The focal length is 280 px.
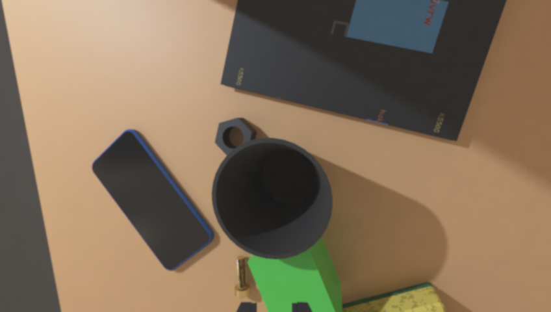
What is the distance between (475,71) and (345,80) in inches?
3.75

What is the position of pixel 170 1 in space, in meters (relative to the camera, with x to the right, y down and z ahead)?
(-0.100, -0.147, 0.270)

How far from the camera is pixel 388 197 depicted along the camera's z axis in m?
0.248

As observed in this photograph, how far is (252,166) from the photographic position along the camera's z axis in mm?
238

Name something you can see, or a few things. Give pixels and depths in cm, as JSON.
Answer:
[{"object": "book", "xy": [366, 57], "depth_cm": 22.9}, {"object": "bolt", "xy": [242, 284], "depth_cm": 27.6}, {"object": "cup", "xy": [271, 198], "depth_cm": 26.5}, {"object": "nut", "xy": [227, 129], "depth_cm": 26.0}, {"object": "phone", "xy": [152, 200], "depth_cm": 29.0}, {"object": "block", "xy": [299, 281], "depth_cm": 21.0}]

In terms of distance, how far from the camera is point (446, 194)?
23.8cm

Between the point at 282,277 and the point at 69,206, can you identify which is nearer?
the point at 282,277

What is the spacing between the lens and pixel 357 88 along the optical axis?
23.3 centimetres

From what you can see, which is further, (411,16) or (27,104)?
(27,104)

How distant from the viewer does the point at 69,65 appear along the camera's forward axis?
0.302 m

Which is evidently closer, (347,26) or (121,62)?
(347,26)

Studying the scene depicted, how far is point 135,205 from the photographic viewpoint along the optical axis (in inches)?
11.60

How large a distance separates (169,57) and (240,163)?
14.3 centimetres

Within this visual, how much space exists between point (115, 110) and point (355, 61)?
24.4cm

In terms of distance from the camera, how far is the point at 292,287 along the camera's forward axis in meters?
0.211

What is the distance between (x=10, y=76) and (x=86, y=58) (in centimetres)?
150.4

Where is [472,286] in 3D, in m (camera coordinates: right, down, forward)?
(0.168, 0.111, 0.242)

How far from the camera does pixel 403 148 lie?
24.1cm
